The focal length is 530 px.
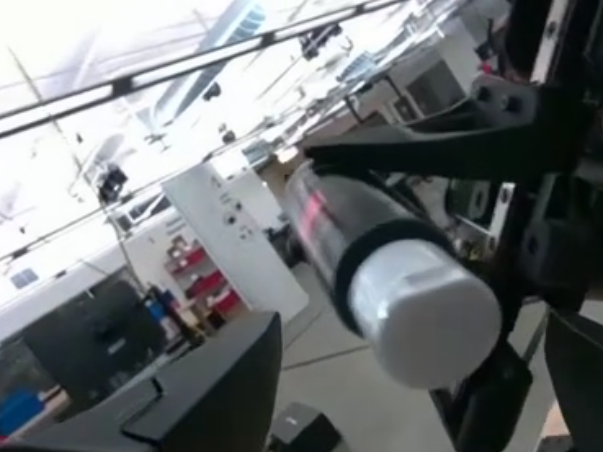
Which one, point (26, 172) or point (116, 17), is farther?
point (26, 172)

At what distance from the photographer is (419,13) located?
5.02 metres

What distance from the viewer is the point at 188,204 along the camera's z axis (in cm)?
515.5

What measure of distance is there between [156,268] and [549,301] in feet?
16.40

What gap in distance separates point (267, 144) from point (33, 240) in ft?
6.80

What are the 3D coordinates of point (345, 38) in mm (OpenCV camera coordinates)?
(429, -1770, 5008)

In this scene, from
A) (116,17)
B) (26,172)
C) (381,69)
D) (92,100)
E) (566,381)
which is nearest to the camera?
(566,381)

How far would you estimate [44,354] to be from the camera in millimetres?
2822

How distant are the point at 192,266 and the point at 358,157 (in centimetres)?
514.3

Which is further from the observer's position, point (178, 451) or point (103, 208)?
point (103, 208)

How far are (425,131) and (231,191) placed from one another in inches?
202.55

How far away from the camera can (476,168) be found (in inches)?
6.50

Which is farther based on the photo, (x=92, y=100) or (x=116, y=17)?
(x=116, y=17)

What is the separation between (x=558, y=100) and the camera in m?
0.16

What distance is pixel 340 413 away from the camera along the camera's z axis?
349.7 centimetres

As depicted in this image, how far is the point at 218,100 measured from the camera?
4.91m

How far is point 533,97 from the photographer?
159mm

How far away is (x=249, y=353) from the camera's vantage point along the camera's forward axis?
3.43 inches

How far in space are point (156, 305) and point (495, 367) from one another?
3236 millimetres

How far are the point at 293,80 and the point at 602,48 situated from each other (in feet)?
16.44

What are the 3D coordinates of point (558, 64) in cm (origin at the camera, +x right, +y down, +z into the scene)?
(8.5, -5.3, 16.6)

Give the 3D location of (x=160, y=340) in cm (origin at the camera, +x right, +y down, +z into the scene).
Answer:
(-80.6, 66.9, 318.8)

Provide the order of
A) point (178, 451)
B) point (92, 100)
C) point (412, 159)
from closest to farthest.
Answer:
point (178, 451) < point (412, 159) < point (92, 100)
